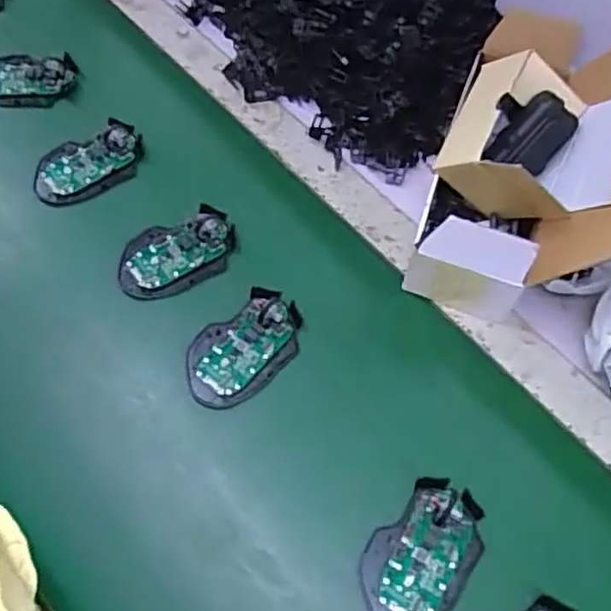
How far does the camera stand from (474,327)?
0.619m

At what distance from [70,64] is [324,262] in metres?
0.364

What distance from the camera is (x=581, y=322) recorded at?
620 millimetres

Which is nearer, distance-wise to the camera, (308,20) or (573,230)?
(573,230)

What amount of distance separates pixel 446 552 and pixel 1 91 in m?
0.638

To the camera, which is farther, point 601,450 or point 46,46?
point 46,46

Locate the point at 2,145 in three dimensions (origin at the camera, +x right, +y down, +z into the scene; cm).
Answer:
(-32.3, -17.2, 71.0)

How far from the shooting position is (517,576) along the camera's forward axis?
526 mm

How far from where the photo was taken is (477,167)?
0.555m

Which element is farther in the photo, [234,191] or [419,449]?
[234,191]

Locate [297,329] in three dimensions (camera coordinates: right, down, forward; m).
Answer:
(-0.007, 0.020, 0.607)

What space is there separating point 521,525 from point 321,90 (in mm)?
453

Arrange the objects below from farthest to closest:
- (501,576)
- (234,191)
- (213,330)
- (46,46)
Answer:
1. (46,46)
2. (234,191)
3. (213,330)
4. (501,576)

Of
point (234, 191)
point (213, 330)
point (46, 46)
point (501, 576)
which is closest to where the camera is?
point (501, 576)

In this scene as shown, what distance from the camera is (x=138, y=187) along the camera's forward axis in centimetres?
67.7

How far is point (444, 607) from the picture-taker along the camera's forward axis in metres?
0.515

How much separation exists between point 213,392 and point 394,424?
155 millimetres

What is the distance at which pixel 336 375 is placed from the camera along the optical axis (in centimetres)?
59.6

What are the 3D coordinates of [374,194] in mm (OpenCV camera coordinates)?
(71, -116, 687)

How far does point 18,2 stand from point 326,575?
728 millimetres

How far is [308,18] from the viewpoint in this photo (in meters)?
0.716

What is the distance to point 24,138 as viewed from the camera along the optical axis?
0.703m

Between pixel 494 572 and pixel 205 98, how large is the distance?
0.539 m
